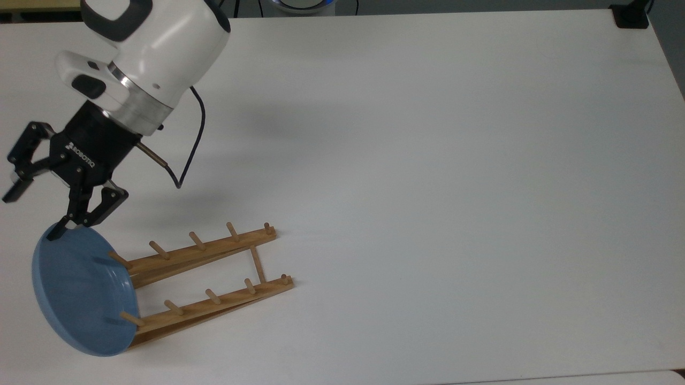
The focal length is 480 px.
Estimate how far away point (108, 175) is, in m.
0.594
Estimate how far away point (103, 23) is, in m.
0.551
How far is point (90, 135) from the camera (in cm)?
55.1
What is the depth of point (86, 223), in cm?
58.3
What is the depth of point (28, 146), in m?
0.578
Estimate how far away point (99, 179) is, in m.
0.580
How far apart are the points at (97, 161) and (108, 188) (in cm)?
3.5
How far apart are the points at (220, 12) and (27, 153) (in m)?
0.300
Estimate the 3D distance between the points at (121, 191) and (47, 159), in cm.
9.0
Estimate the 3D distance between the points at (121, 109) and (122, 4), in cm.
11.8
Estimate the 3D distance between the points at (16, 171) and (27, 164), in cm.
1.5
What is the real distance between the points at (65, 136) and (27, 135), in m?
0.044
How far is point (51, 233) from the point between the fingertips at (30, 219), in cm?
3.7
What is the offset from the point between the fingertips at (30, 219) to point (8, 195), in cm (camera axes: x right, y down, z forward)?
-1.8, -2.9, -1.4
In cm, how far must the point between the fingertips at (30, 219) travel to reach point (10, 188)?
4.4
